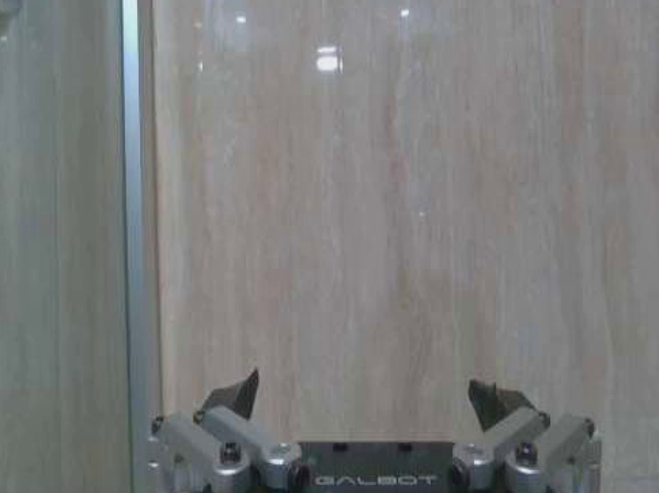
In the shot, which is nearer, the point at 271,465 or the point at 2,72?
the point at 271,465

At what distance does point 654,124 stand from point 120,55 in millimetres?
775

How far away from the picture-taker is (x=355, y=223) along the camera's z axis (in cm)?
64.1

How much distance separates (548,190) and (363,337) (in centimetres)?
31.3

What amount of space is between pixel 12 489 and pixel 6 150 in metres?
0.359

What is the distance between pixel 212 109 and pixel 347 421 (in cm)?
39.5

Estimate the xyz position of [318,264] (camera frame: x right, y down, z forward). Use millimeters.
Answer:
(-15, 20, 641)

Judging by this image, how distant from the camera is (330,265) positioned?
640mm

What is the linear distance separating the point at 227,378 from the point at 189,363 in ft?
0.193

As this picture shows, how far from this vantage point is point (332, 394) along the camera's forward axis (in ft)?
2.062

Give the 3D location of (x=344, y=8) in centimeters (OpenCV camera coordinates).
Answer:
(2.3, -26.2, 65.2)

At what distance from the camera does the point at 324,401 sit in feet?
2.062

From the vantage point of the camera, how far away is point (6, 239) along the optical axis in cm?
64.7

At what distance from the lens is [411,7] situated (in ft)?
2.117

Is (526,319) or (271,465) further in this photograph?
(526,319)

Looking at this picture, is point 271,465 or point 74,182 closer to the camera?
point 271,465

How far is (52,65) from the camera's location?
2.153 ft

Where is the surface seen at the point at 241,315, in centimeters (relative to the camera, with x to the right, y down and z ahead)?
(-12.7, 7.6, 64.4)

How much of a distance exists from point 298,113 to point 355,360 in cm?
28.3

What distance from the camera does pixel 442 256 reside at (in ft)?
2.070

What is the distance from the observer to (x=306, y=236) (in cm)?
64.4
